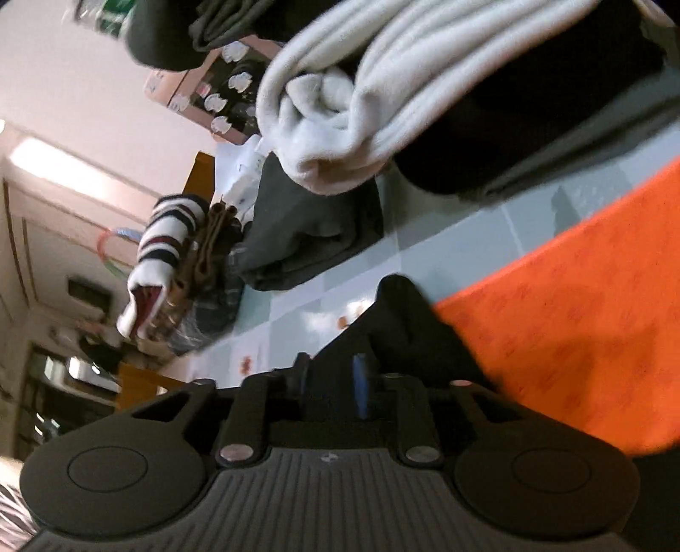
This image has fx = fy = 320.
Depth check: which is nearer the camera, the point at (455, 54) or the point at (119, 289)?
the point at (455, 54)
I want to know how far the point at (232, 225) is from the camera. Roughly is fine.
52 cm
Guess how far the point at (441, 219) is from the lens. Roughly is fine.
24 cm
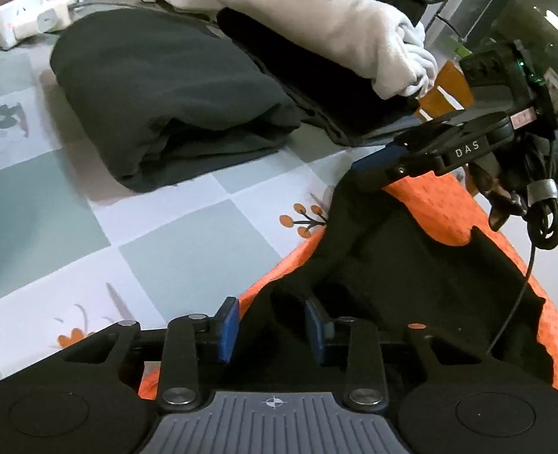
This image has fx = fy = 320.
Depth check: which is nearer the camera, the point at (239, 207) or the point at (146, 170)?
the point at (146, 170)
I want to know how far the point at (23, 71) is from the camera. Roughly is fine.
23 cm
Guess how far the point at (496, 104) is from the lens. Roughly is fine.
22 cm
